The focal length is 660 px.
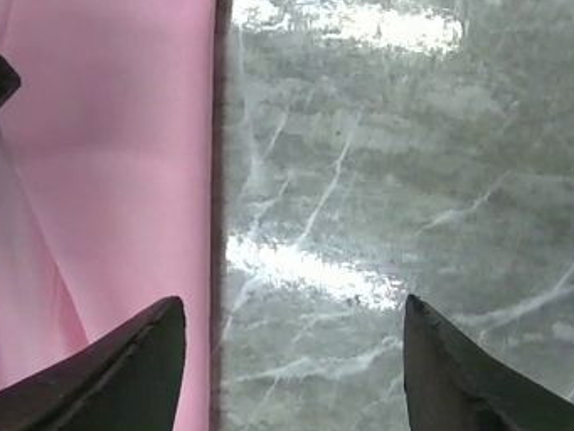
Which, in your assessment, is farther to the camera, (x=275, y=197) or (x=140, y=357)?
(x=275, y=197)

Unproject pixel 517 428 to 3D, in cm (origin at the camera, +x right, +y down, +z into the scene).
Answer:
(2.7, 2.5, 7.5)

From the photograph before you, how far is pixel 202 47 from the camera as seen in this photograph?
224mm

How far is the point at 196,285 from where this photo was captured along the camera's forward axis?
0.799ft

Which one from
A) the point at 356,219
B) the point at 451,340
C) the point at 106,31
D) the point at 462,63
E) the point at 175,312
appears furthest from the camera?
the point at 106,31

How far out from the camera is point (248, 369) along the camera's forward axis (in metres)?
0.242

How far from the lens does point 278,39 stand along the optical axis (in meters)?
0.213

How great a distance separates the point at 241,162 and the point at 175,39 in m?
0.047

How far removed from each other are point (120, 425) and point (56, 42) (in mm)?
184

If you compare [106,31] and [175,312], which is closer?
[175,312]

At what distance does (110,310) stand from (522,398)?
20.2 centimetres

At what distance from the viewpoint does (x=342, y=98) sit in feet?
0.682

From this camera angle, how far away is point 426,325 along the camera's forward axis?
121 millimetres

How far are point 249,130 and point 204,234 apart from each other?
4.2 centimetres

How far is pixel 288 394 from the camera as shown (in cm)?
23.8

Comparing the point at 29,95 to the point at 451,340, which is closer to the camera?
the point at 451,340

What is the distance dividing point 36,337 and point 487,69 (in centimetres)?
21.0

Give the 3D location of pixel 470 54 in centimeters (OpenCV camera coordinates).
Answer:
(5.3, -4.6, 19.0)

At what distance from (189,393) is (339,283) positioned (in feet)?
0.248

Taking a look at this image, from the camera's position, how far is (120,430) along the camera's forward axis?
0.333 ft

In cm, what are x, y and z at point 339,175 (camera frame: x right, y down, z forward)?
(1.7, -1.3, 21.3)

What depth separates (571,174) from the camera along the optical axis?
185 millimetres

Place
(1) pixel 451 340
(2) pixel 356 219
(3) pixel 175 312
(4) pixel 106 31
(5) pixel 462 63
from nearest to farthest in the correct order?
(1) pixel 451 340 < (3) pixel 175 312 < (5) pixel 462 63 < (2) pixel 356 219 < (4) pixel 106 31
